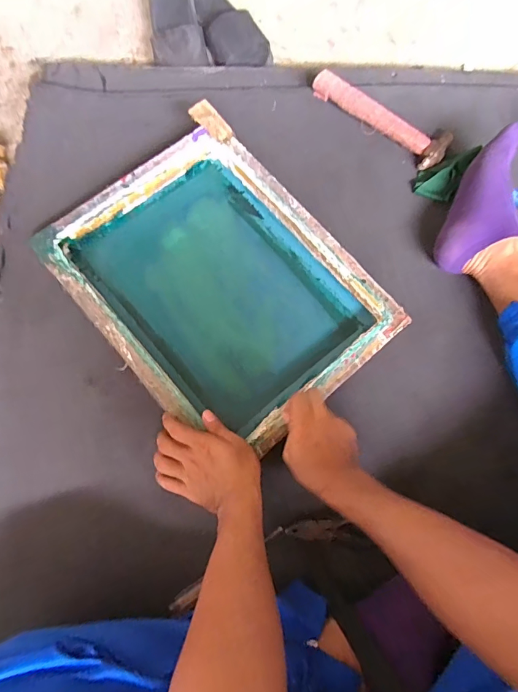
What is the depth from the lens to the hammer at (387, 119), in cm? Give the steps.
Opposite edges: (311, 86), (444, 156)
Real size parallel to the image plane ≈ 26.8 cm
Apparent size = √((444 − 311)² + (156 − 86)²) = 150 px
Focal length ≈ 410 px
Distance from the camera = focal length × real size ÷ apparent size = 410 × 26.8 ÷ 150 = 73.3 cm
